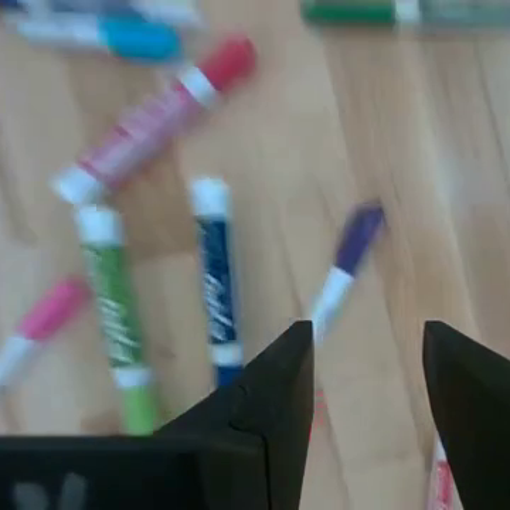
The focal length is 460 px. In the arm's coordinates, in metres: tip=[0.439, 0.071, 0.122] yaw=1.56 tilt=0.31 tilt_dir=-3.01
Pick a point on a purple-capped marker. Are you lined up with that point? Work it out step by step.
Purple-capped marker: at (344, 262)
Going straight down, the gripper lands at: (356, 280)
Error right in the image ≈ -0.006 m
Error up in the image ≈ 0.009 m
Image right, in the arm's axes = (cos(yaw), sin(yaw)) = (cos(1.56), sin(1.56)) = (0.011, 1.000)
Image up, in the arm's axes = (-sin(yaw), cos(yaw)) = (-1.000, 0.011)
Move = error right * image right + error up * image up = -0.006 * (0.011, 1.000) + 0.009 * (-1.000, 0.011) = (-0.009, -0.006) m
New position = tip + move = (0.439, 0.071) + (-0.009, -0.006) = (0.430, 0.065) m
Distance to move = sqrt((-0.009)^2 + (-0.006)^2) = 0.011 m
Lined up (within 0.02 m)? 0.011 < 0.02, so yes
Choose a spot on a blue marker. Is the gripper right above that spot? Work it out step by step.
Blue marker: at (214, 276)
Going straight down, the gripper lands at: (356, 280)
Error right in the image ≈ -0.070 m
Error up in the image ≈ 0.002 m
Image right, in the arm's axes = (cos(yaw), sin(yaw)) = (cos(1.56), sin(1.56)) = (0.011, 1.000)
Image up, in the arm's axes = (-sin(yaw), cos(yaw)) = (-1.000, 0.011)
Move = error right * image right + error up * image up = -0.070 * (0.011, 1.000) + 0.002 * (-1.000, 0.011) = (-0.003, -0.070) m
New position = tip + move = (0.439, 0.071) + (-0.003, -0.070) = (0.436, 0.001) m
Distance to move = sqrt((-0.003)^2 + (-0.070)^2) = 0.070 m
Lined up (within 0.02 m)? 0.070 >= 0.02, so no
